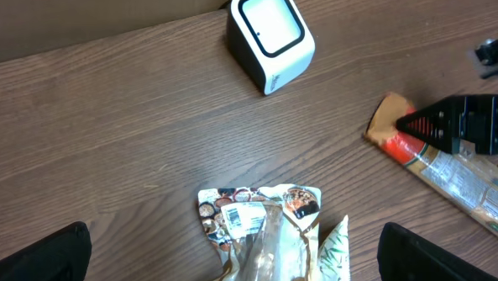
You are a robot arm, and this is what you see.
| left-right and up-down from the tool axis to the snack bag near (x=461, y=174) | right 318 millimetres; down 132 millimetres |
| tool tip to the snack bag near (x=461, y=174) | 421 millimetres |
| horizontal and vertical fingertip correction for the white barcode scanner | right 53 millimetres; up 31 millimetres |
